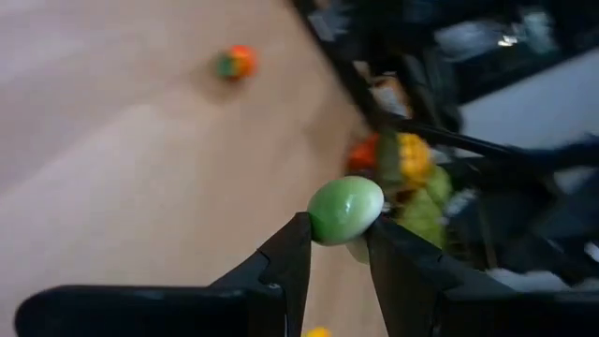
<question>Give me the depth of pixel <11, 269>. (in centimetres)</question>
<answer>Somewhere near 14.8 cm.</answer>
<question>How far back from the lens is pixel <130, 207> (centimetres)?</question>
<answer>The camera is 20.0 cm from pixel <130, 207>.</answer>
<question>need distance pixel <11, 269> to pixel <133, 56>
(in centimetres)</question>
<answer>Around 16.4 cm.</answer>
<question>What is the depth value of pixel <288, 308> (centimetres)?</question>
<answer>Somewhere near 7.3 cm.</answer>
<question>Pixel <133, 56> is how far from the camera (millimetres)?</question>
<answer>The depth is 235 mm.</answer>
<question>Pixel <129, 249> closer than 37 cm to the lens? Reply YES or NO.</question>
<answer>YES</answer>
